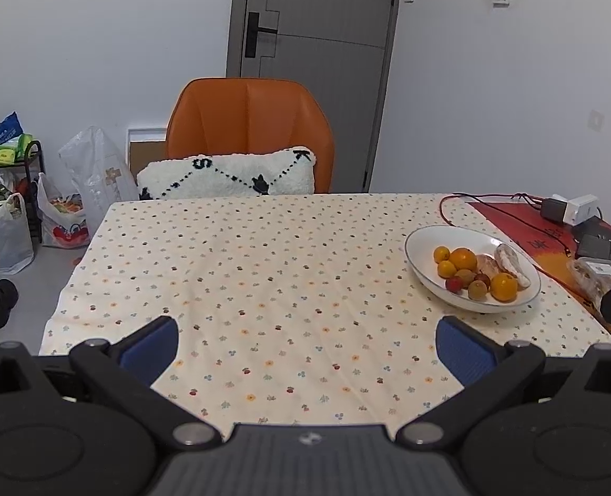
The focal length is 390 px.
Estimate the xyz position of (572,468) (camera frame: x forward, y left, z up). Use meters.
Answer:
(0.044, -0.042, -0.036)

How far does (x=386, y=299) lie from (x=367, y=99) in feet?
6.02

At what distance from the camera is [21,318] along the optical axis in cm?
126.7

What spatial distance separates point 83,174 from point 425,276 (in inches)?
65.61

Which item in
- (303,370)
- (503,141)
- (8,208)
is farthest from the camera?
(8,208)

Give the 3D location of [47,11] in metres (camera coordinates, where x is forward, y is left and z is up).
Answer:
(1.338, 1.280, 1.135)

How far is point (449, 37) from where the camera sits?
4.775 feet

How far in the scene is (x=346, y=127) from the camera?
2.12 metres

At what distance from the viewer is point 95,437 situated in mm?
54

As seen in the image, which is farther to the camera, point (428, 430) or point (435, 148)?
point (435, 148)

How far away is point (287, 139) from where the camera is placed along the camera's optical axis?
43.36 inches

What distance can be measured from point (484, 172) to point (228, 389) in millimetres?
1362

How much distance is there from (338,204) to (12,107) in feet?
6.21

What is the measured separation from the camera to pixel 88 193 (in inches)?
63.24

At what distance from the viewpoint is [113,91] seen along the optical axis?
1672 millimetres

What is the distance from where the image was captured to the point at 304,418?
318 millimetres

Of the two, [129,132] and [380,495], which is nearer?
[380,495]
